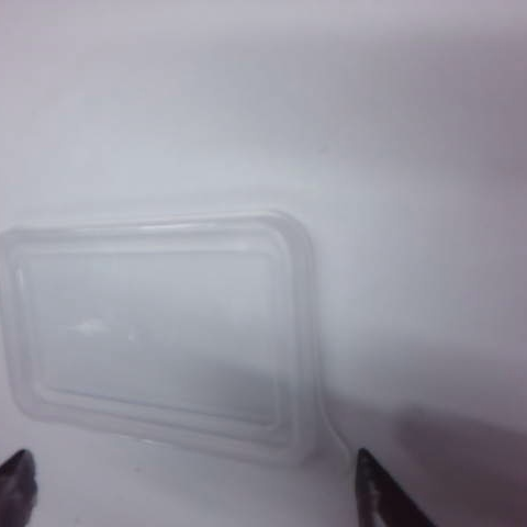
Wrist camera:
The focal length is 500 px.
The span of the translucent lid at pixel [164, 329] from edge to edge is 2.9 in.
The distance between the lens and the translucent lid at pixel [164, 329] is 6.4 in.
